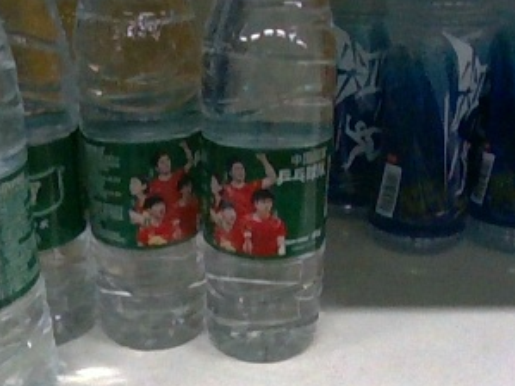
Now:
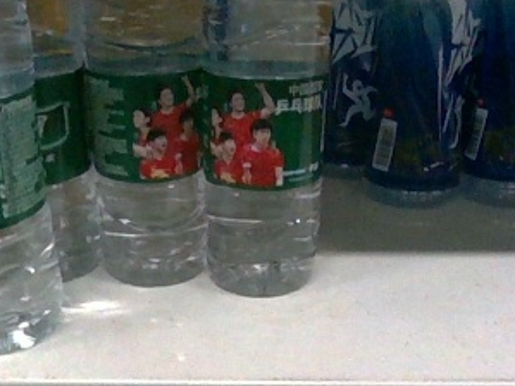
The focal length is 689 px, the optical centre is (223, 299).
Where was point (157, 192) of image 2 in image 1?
[155, 258]
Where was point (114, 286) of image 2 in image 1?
[112, 350]
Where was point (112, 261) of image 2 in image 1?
[110, 322]
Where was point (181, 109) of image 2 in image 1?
[179, 175]
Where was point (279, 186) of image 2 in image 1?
[282, 255]
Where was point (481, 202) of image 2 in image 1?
[487, 247]
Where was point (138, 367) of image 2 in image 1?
out of view
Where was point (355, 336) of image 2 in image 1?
out of view
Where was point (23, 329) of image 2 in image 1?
out of view
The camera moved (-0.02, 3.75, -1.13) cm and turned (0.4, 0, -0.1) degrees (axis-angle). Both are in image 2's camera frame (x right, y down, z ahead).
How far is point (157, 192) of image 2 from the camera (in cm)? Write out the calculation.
In image 1: (155, 258)
Lens distortion: small
Corrected for the turn = (155, 258) rotated by (-0.4, 0, 0.1) degrees = (155, 263)
Shift in y = 263 - 192 = 71 px
Pixels from centre = 263 - 299 = -36 px
Depth = (focal length * move down - pixels from centre * move ahead) / shift = (689 * 3.75 - (-36) * (-1.13)) / 71 = (2583.75 - 40.68) / 71 = 2543.07 / 71 = 35.8 cm
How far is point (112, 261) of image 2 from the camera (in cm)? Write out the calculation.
In image 1: (110, 322)
Lens distortion: small
Corrected for the turn = (110, 322) rotated by (-0.4, 0, 0.1) degrees = (110, 327)
Shift in y = 327 - 261 = 66 px
Pixels from centre = 327 - 299 = 28 px
Depth = (focal length * move down - pixels from centre * move ahead) / shift = (689 * 3.75 - 28 * (-1.13)) / 66 = (2583.75 - (-31.64)) / 66 = 2615.39 / 66 = 39.6 cm
